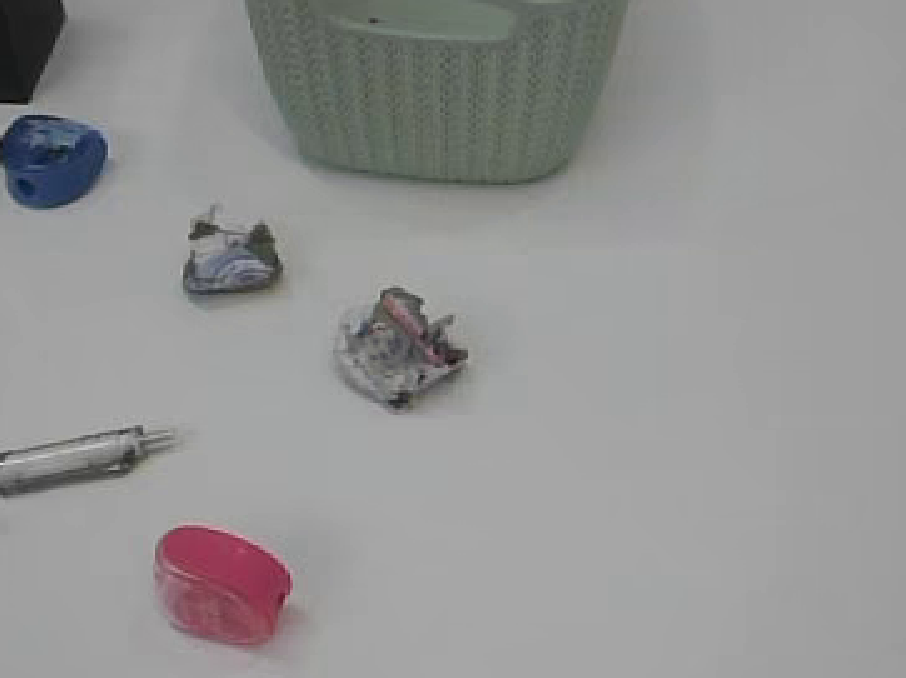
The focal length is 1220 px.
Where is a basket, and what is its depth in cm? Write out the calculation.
Location: (441, 53)
Endpoints: (261, 60), (611, 60)
Span in the image = 611 - 261 = 350 px
Real span ≈ 14.0 cm
Depth = focal length · real span / span in the image = 1220 · 14.0 / 350 = 48.8 cm
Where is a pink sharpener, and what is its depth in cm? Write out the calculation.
Location: (226, 581)
Endpoints: (153, 564), (283, 608)
Span in the image = √((283 - 153)² + (608 - 564)²) = 137 px
Real span ≈ 4.0 cm
Depth = focal length · real span / span in the image = 1220 · 4.0 / 137 = 35.6 cm
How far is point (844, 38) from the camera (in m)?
0.58
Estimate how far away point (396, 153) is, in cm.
51.3
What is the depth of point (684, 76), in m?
0.57
